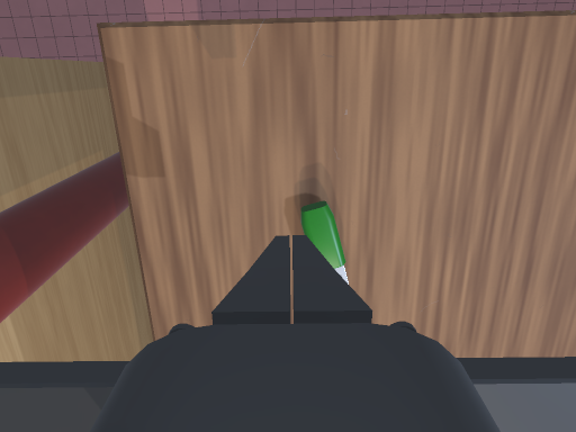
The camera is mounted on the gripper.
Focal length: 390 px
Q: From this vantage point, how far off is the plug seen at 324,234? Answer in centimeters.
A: ~16.5 centimeters
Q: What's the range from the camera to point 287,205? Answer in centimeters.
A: ~17.1 centimeters
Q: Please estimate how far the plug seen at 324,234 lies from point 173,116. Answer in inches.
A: ~3.1 inches
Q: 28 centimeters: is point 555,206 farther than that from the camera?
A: no
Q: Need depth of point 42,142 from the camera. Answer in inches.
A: ~24.4 inches
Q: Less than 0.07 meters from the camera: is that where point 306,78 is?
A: no
